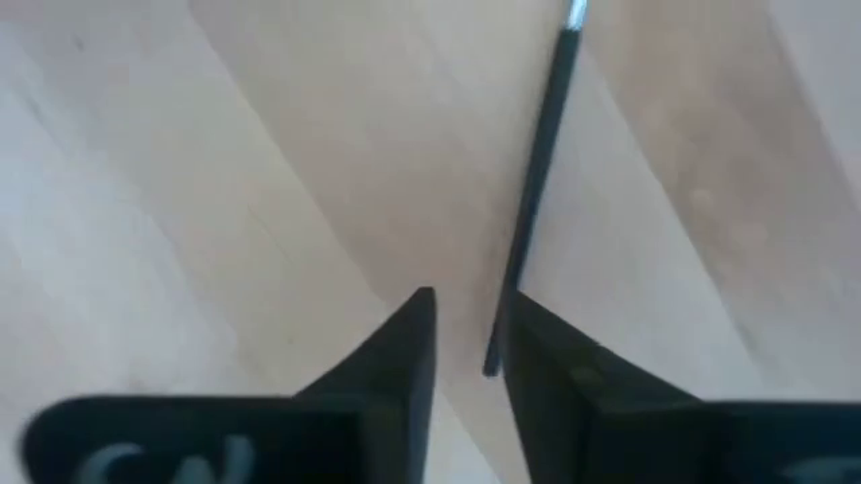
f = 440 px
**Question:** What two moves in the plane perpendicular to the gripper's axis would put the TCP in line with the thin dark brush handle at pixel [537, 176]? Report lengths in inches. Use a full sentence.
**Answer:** To center the thin dark brush handle at pixel [537, 176] on the tool axis, the gripper moves 0.9 in to the right and 1.1 in up.

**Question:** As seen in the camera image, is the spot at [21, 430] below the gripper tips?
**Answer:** Yes.

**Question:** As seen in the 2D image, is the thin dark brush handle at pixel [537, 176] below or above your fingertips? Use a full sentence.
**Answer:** The thin dark brush handle at pixel [537, 176] appears above the fingertips in the 2D image.

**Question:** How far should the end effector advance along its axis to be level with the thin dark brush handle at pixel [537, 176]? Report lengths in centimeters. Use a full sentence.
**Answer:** Moving straight along its axis, the tool tip reaches the level of the thin dark brush handle at pixel [537, 176] after 3.4 cm.

